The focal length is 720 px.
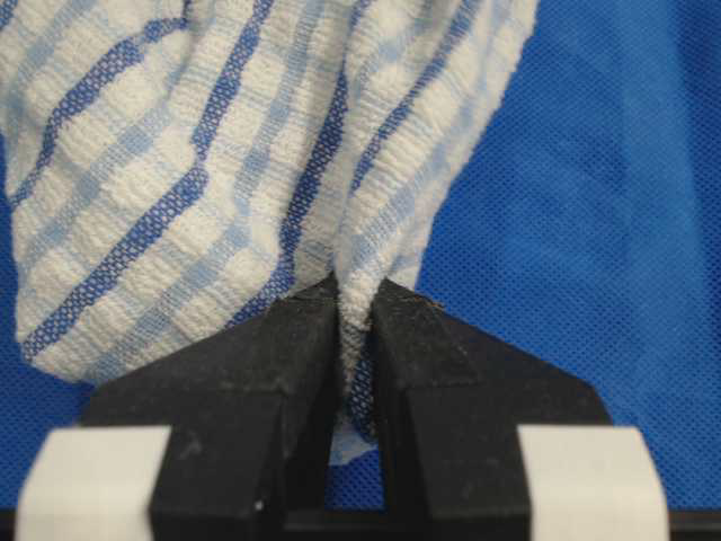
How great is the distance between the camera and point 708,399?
0.567ft

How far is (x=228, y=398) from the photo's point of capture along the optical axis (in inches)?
3.23

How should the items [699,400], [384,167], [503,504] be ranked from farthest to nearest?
[699,400] > [384,167] > [503,504]

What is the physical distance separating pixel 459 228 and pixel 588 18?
7.2cm

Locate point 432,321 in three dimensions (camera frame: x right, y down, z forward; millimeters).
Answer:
(13, 9, 109)

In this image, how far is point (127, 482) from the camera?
6.8 centimetres

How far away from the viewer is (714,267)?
0.591ft

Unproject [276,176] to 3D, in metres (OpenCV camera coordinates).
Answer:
(-0.015, -0.019, 0.149)

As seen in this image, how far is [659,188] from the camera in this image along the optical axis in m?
0.185

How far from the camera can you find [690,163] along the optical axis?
187 millimetres

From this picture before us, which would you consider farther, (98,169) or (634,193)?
(634,193)

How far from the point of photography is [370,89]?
136mm

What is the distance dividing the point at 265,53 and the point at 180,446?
10.4cm

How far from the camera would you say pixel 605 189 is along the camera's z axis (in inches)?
7.29

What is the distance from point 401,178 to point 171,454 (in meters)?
0.075

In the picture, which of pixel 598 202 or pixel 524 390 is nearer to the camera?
pixel 524 390

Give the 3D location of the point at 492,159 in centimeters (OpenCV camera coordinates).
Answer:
(3.8, -2.8, 18.7)

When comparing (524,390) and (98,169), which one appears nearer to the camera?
(524,390)

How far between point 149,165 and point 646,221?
0.124 meters

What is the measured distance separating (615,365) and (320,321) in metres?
0.092

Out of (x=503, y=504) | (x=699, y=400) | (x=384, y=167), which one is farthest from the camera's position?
(x=699, y=400)

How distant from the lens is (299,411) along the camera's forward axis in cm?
8.9
